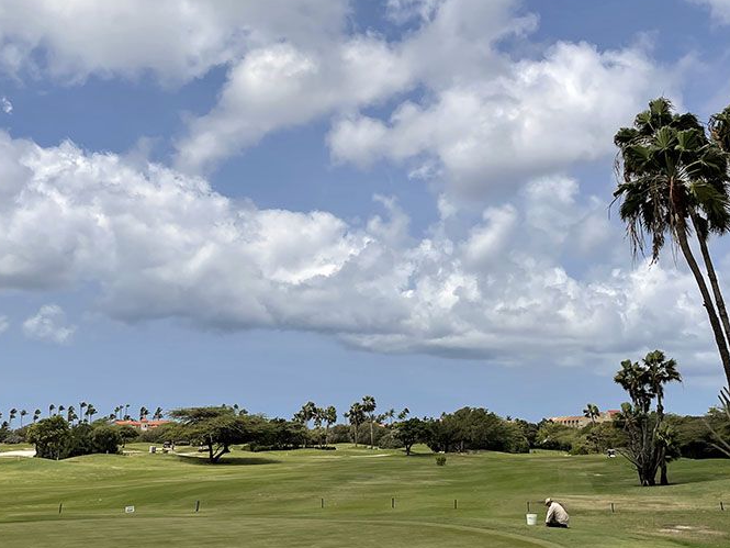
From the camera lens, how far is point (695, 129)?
130 feet

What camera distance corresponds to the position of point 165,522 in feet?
139

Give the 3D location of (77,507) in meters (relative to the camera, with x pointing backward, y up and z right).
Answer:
(-63.48, -20.13, -24.77)

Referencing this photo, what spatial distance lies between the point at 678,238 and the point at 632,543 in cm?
1575

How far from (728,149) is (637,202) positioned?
518 centimetres

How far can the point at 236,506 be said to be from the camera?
62.9 metres

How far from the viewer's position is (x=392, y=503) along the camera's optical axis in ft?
189

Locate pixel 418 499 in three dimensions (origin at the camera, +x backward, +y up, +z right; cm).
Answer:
(-6691, -2014, 477)

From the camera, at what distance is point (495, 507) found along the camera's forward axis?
56.3 m

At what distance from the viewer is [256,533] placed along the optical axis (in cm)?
3566

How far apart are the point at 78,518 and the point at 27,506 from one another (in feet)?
79.3

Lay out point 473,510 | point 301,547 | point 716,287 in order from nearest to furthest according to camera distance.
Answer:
point 301,547 → point 716,287 → point 473,510

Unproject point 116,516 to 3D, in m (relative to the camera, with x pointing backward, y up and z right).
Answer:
(-47.69, -15.66, -16.03)

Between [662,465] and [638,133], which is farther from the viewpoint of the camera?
[662,465]

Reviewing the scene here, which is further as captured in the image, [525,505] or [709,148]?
[525,505]

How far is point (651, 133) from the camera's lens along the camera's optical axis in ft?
135

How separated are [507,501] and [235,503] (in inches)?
928

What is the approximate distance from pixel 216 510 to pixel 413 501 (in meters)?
16.8

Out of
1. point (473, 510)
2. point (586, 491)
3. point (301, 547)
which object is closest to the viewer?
point (301, 547)

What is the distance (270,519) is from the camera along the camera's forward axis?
144 ft

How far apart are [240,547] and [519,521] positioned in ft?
56.1

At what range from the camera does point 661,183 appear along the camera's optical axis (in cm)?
3839
